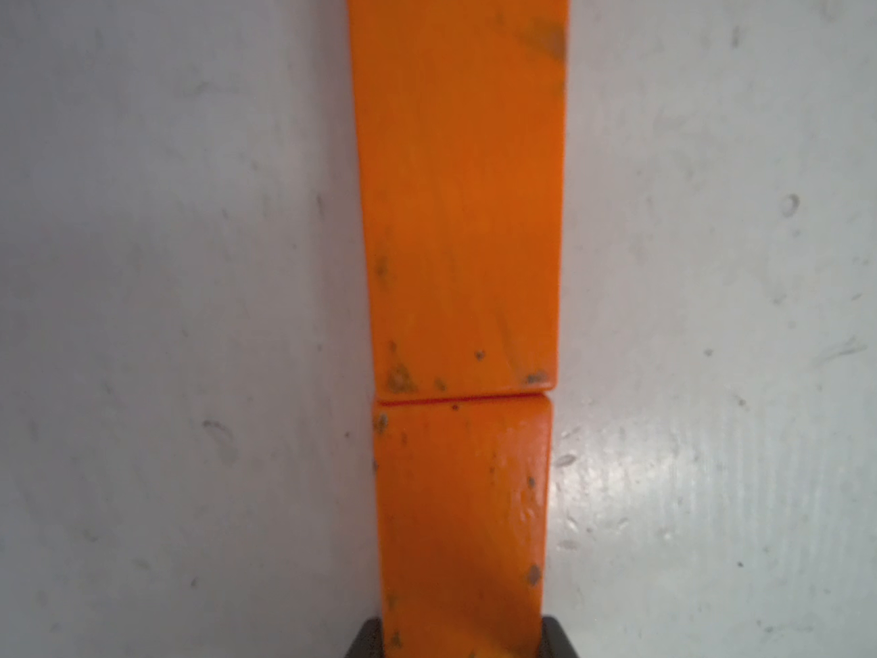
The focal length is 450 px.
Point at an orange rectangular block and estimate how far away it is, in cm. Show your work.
Position in the image: (459, 9)
Edges: (360, 170), (562, 170)
Apparent span = 562 − 360 = 202 px
Actual span ≈ 2.8 cm
Depth = focal length × actual span / apparent span = 450 × 2.8 / 202 = 6.2 cm
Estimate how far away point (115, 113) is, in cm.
6.7
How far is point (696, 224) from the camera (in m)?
0.081
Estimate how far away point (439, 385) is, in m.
0.070
